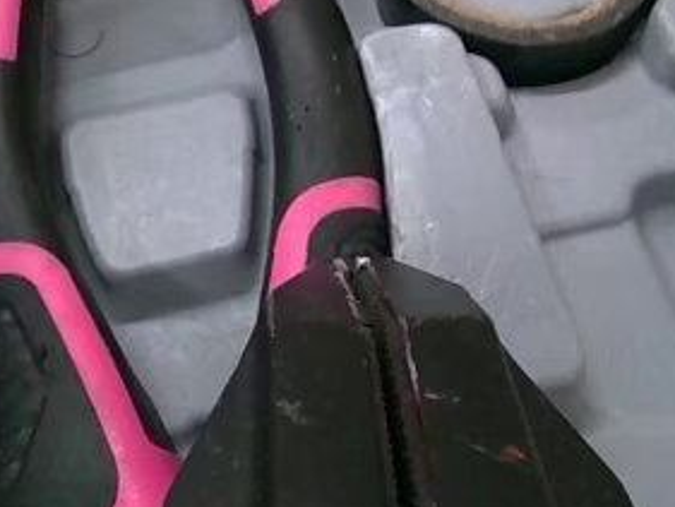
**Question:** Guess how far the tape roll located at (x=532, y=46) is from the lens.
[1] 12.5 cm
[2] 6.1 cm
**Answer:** [1]

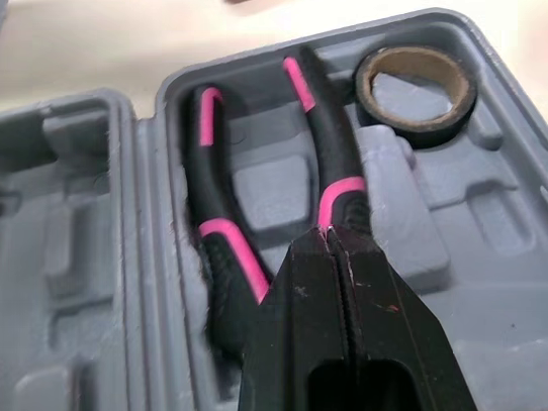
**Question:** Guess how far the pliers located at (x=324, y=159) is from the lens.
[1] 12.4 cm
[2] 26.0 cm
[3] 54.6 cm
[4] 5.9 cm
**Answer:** [1]

